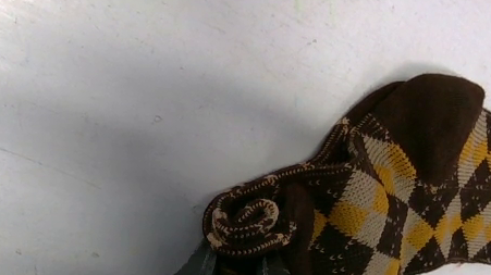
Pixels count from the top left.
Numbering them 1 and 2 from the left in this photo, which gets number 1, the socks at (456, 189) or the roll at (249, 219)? the roll
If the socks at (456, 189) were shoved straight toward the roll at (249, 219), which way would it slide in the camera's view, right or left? left
